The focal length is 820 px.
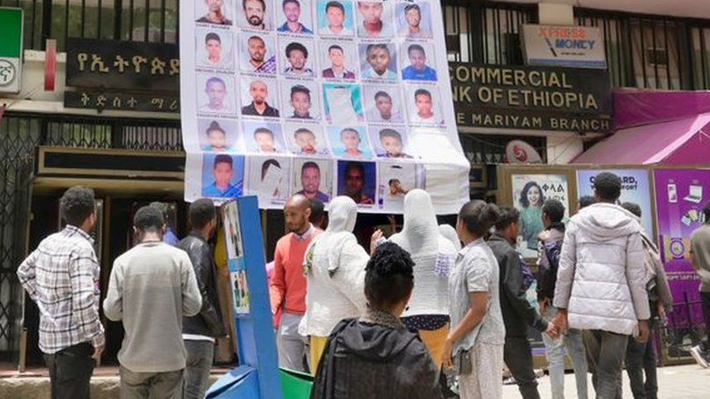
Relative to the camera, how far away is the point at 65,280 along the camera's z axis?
15.5 ft

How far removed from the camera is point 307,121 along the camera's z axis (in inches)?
365

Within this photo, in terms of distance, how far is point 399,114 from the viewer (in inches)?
378

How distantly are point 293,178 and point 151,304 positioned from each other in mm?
4296

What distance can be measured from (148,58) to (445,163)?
385cm

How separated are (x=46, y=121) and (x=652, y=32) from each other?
9071mm

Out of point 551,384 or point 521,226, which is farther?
point 521,226

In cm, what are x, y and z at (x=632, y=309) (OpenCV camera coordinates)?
(185, 73, 551)

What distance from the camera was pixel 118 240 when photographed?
1028cm

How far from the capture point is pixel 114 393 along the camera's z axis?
8376 mm

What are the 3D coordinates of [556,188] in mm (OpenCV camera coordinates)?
(2470, -141, 10094)

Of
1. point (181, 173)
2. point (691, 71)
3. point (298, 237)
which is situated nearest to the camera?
point (298, 237)

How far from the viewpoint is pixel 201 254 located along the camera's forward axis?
5.52 meters

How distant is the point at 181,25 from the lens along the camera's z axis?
889 centimetres

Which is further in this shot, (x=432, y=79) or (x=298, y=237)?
(x=432, y=79)

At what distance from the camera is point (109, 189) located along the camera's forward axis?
10016mm

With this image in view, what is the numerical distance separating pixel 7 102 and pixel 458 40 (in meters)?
6.12

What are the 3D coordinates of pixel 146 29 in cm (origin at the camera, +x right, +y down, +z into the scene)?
(-270, -220, 1054)

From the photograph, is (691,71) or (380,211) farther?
(691,71)

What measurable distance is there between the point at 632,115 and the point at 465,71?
2582mm

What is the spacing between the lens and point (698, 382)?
8830 millimetres

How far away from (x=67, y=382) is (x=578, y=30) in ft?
31.4

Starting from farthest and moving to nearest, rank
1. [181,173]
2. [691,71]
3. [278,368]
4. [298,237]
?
[691,71] → [181,173] → [298,237] → [278,368]
